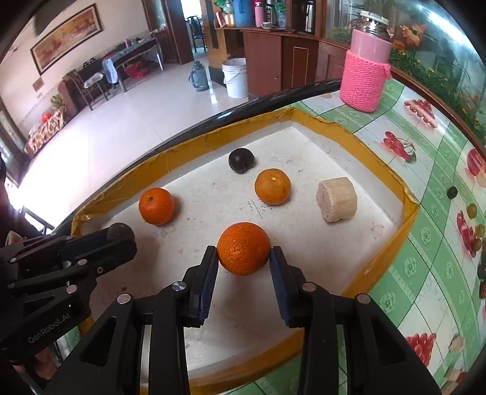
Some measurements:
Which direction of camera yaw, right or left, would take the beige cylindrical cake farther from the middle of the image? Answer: left
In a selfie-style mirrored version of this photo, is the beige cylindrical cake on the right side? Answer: no
